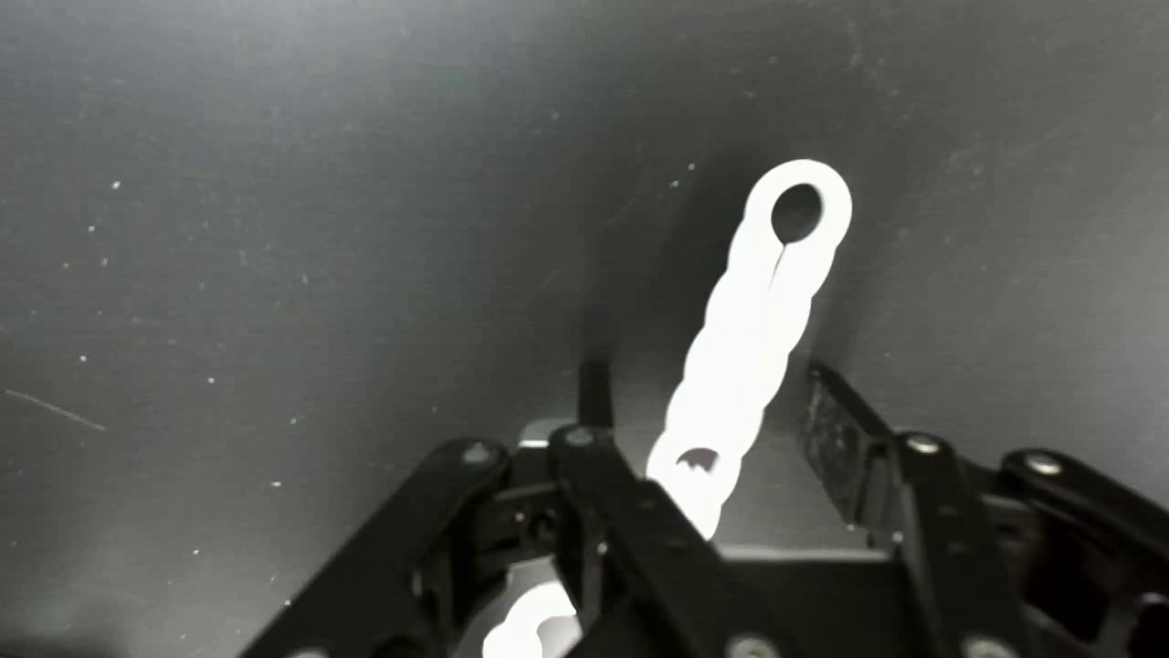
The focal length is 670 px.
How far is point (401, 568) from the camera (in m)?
0.090
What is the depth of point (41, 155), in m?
0.153
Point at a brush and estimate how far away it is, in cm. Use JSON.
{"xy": [740, 356], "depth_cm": 16.4}
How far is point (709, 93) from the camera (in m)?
0.147
